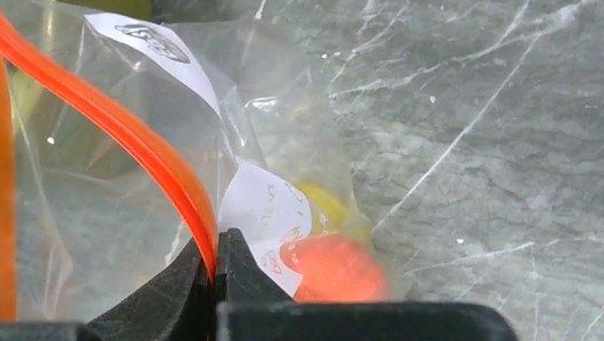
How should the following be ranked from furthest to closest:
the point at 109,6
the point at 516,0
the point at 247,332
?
the point at 516,0
the point at 109,6
the point at 247,332

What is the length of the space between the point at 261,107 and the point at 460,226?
0.179 meters

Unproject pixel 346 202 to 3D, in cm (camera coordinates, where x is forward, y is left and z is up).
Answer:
(38.6, -3.3, -2.5)

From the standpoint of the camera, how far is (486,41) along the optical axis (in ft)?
1.295

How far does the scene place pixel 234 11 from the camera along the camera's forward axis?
17.43 inches

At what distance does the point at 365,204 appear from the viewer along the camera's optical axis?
15.33 inches

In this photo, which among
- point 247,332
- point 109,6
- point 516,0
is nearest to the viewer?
point 247,332

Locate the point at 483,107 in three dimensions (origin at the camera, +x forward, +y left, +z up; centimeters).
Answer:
(38.6, -13.3, 4.7)

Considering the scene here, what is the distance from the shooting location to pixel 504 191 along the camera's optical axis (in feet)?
1.221

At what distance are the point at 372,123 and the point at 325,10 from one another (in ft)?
0.352

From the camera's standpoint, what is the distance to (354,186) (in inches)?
15.47

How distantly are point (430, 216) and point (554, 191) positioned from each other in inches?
3.30

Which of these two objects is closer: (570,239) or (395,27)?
(570,239)

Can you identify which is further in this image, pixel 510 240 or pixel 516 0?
pixel 516 0

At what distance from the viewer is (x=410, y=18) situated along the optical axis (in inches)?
16.12

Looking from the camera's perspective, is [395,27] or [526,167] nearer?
[526,167]

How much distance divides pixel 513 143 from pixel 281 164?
169 millimetres

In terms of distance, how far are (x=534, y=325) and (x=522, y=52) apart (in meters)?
0.195

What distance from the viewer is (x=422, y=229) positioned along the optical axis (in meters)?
0.378

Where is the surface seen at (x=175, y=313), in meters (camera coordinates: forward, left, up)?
(0.079, 0.021, -0.024)

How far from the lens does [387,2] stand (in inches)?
16.37

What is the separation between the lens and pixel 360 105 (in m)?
0.405

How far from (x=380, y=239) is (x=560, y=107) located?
157mm
